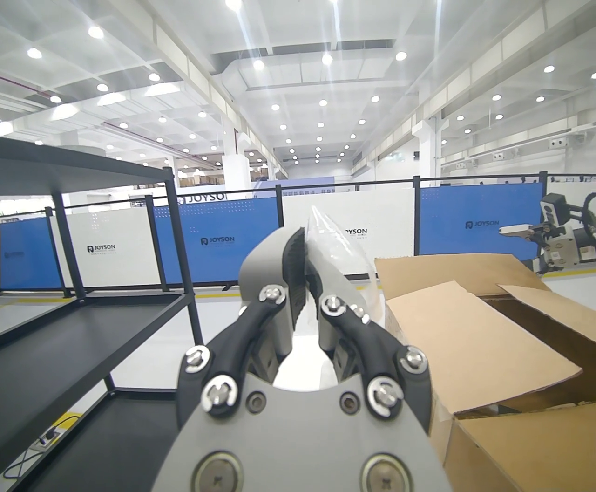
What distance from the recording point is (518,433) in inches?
5.43

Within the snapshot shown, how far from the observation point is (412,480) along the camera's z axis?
0.147 ft

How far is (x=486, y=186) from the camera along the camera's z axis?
228.6 centimetres

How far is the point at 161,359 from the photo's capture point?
1.45 metres

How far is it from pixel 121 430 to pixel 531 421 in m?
0.91

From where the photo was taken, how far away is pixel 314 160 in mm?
7504

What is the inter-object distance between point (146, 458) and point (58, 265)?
11.092ft

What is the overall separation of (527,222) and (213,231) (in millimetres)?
3484

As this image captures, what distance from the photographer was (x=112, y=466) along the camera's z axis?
484 millimetres

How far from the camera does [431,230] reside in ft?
7.87

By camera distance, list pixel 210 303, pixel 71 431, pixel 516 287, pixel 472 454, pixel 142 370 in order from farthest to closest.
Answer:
pixel 210 303 → pixel 142 370 → pixel 71 431 → pixel 516 287 → pixel 472 454

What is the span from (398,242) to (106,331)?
2.47 metres

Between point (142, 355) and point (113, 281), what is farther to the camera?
point (113, 281)

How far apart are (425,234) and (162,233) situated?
2939mm

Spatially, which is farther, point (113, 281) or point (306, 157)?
point (306, 157)

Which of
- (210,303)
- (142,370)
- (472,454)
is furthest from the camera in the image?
(210,303)

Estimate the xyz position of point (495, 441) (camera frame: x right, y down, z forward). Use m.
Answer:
(0.131, 0.134, 0.135)

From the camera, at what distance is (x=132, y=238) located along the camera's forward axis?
2.50 meters

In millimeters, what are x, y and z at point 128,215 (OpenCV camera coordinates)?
(-2008, -343, 2461)

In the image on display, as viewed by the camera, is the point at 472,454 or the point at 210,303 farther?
the point at 210,303

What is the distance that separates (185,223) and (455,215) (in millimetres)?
2970

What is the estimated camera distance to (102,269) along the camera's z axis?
2.57 meters

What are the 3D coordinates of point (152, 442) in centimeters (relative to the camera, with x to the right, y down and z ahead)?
(-40.8, 52.5, 55.2)
